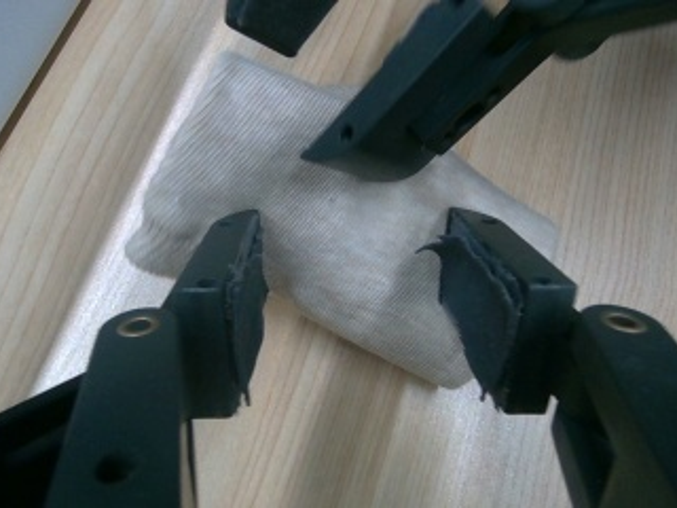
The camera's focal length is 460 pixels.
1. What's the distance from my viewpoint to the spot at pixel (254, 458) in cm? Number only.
11.6
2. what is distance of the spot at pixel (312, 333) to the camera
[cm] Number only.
12.6
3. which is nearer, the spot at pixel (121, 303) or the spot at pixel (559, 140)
spot at pixel (121, 303)
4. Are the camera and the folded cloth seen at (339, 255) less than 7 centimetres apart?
Nope.
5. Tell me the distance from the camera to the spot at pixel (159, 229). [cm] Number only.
9.9
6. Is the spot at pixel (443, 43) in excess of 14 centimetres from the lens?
Nope.
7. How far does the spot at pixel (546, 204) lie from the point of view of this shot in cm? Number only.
14.1
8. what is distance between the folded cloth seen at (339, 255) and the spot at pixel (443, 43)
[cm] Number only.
5.1
